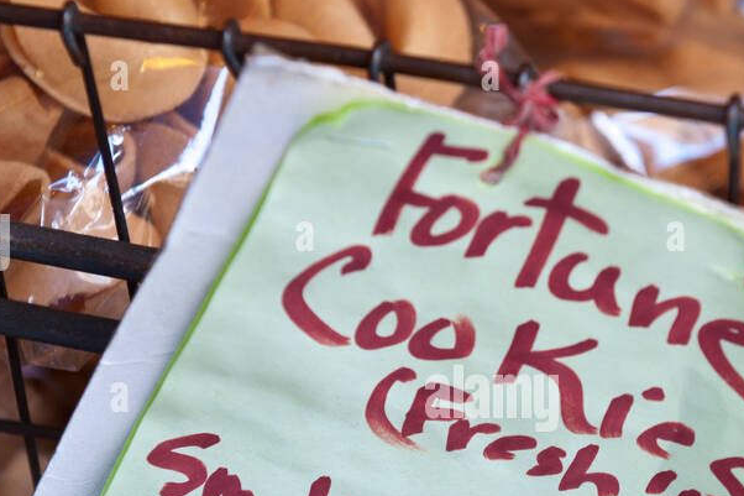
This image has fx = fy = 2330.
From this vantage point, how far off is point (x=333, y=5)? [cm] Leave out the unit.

71.6

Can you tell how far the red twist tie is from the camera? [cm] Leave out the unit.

61.1

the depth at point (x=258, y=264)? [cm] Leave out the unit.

62.9

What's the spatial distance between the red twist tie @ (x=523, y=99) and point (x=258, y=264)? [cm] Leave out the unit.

8.4

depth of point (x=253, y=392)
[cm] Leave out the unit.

63.8

